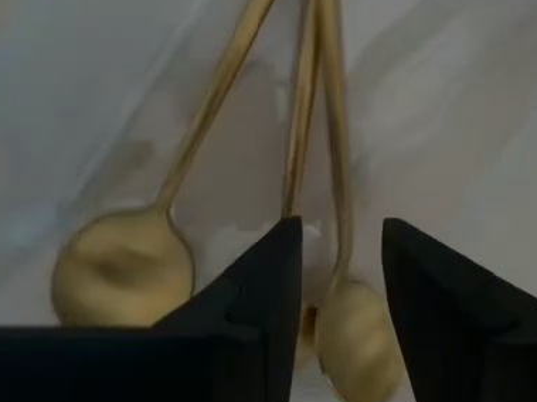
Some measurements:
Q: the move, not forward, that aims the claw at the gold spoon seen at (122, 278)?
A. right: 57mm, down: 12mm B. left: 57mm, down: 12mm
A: B
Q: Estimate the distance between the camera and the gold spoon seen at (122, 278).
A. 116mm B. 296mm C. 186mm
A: A
